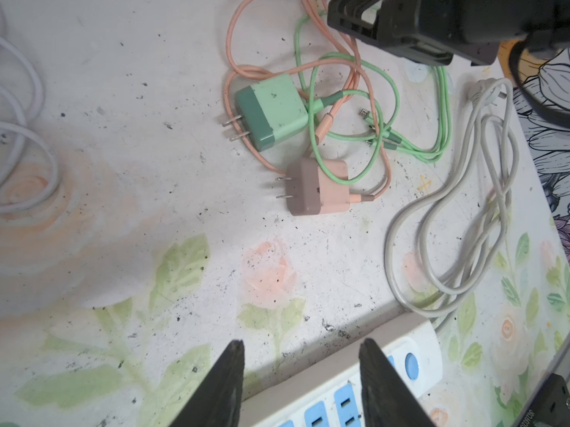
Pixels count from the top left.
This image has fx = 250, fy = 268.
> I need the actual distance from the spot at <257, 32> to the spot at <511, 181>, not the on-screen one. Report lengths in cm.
Approximately 35.7 cm.
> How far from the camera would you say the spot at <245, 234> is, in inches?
7.9 in, roughly.
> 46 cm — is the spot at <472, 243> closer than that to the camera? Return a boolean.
True
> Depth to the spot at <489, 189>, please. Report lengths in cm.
Estimated at 32.3 cm.
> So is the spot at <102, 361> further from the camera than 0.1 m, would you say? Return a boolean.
True
